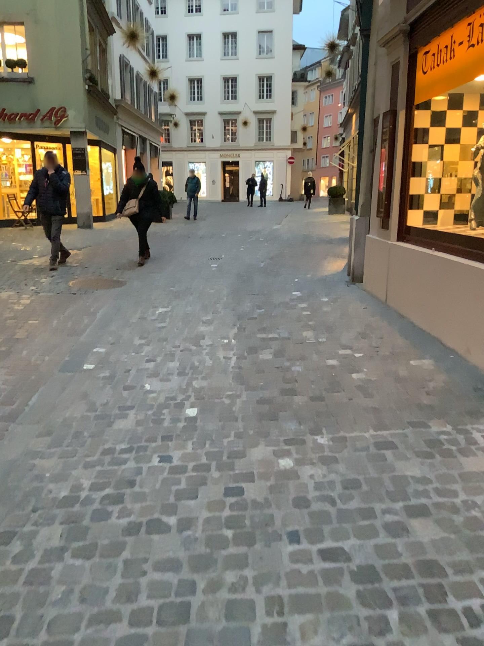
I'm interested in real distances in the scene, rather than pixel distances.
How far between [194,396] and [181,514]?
3.96 ft

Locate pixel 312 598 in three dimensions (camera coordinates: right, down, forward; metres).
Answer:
(0.22, 0.88, 1.65)

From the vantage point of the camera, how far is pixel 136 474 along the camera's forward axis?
7.83 feet

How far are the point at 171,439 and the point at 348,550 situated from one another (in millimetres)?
1141

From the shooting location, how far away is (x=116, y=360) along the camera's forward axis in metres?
3.94

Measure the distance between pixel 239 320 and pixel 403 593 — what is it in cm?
339

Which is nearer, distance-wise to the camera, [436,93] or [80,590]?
[80,590]

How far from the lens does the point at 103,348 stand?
4.25 meters

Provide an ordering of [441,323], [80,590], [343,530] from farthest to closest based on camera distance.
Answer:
[441,323], [343,530], [80,590]

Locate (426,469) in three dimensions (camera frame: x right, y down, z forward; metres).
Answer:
(0.81, 0.67, 2.34)

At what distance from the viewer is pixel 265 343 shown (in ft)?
13.9

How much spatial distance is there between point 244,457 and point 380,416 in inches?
33.1

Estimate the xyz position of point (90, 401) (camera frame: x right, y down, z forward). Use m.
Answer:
(-0.91, 0.51, 3.21)

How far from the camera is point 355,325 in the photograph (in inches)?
181

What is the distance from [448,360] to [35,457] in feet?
8.82

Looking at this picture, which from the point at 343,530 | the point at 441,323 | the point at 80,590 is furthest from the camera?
the point at 441,323

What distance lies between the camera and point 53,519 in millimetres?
2090

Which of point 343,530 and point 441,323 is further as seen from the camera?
point 441,323

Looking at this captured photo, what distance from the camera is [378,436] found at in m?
2.67

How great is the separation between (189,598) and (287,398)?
5.33ft

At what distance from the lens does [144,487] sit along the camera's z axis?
2.29m

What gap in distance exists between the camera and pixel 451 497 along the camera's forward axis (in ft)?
6.98
